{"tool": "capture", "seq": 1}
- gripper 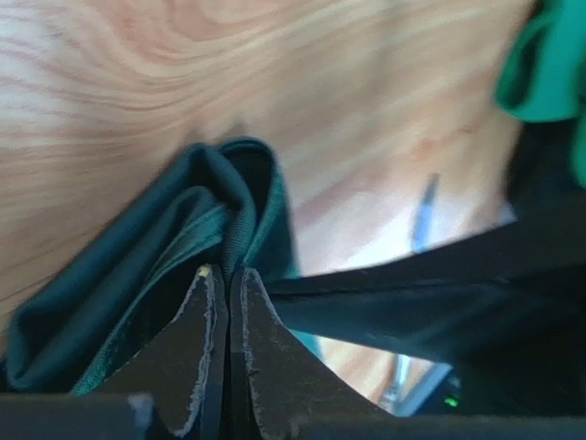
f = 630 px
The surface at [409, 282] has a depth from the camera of 6.6 inches.
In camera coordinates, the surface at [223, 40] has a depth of 6.1 inches.
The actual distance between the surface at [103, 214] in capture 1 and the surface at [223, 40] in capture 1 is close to 2.1 inches.
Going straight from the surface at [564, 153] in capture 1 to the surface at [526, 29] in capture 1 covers 4.3 inches.
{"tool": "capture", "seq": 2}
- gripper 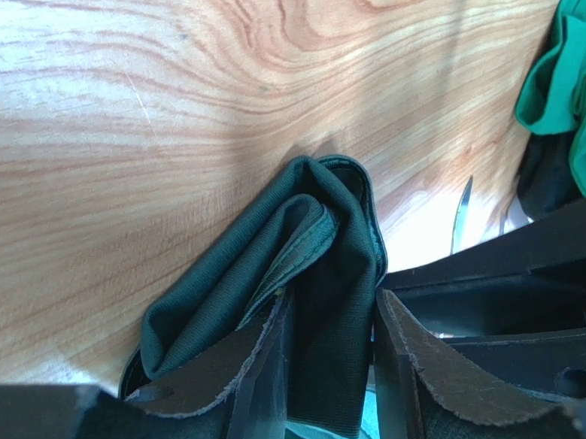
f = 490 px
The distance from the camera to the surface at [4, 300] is 3.7 inches.
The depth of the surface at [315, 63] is 5.4 inches.
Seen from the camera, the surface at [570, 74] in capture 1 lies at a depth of 15.5 inches.
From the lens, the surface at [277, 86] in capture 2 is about 5.1 inches away.
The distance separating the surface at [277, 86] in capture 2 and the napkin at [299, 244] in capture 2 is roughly 1.7 inches.
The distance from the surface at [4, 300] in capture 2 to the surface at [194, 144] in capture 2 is 1.9 inches.
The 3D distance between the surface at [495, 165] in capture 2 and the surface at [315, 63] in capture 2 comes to 10.2 inches.
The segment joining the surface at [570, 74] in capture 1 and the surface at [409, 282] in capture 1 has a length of 11.2 inches.
